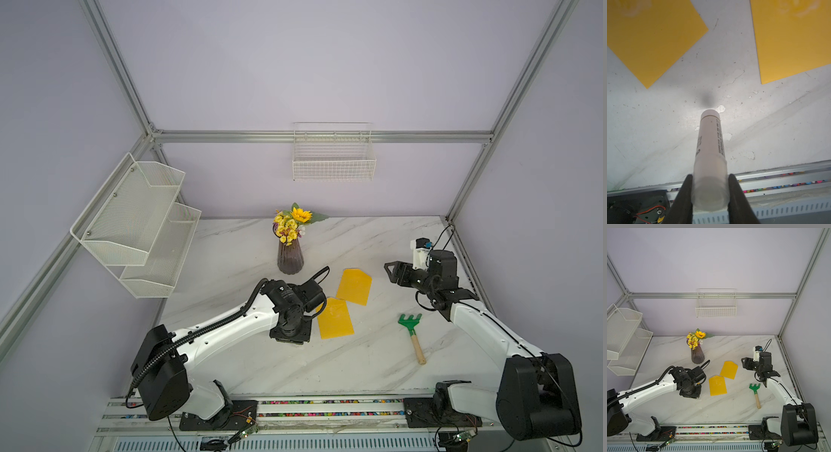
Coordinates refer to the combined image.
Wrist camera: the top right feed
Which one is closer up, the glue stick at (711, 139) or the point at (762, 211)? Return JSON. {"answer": "glue stick at (711, 139)"}
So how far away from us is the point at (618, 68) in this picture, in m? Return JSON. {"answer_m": 0.158}
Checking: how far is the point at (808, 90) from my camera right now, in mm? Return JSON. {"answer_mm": 195}
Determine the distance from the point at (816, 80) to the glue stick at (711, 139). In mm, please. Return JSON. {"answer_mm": 180}
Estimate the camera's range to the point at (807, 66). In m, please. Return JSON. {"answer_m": 0.182}
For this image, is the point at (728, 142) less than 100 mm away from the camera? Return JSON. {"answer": false}
